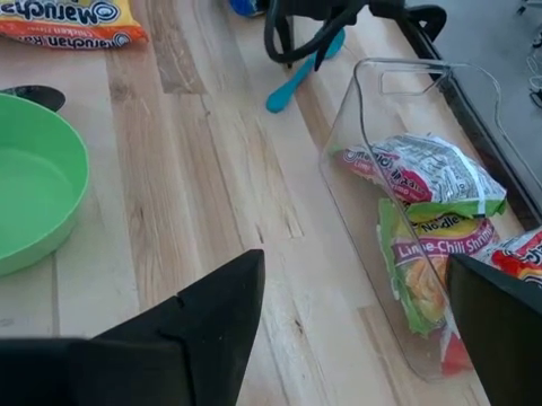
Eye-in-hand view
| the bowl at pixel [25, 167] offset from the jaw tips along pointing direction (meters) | 0.15 |
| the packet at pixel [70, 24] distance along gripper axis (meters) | 0.25 |
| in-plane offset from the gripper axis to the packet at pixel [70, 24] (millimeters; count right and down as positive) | -226, -92 |
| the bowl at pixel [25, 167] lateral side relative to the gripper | left |
